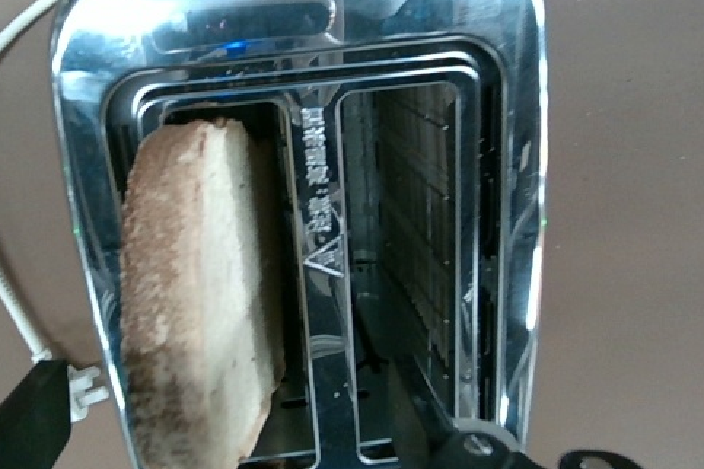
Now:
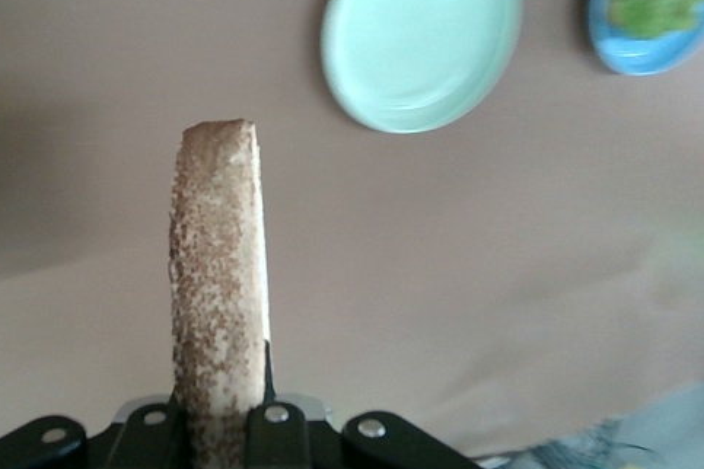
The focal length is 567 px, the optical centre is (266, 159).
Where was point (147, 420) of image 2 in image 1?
on the gripper
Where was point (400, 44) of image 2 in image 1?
out of view
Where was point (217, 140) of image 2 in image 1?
moved
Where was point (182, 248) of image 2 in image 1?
moved
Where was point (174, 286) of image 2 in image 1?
moved
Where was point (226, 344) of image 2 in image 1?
moved
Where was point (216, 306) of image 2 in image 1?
moved
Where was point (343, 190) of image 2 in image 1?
out of view
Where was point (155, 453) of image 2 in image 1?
on the gripper
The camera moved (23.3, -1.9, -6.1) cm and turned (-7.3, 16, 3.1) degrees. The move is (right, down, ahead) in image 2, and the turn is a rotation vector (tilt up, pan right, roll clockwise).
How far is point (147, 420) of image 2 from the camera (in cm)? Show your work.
In image 1: it moves with the camera, so can't triangulate
Depth ≈ 11.6 cm
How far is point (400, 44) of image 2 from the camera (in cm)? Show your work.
In image 1: out of view, so can't triangulate
Depth ≈ 53.5 cm
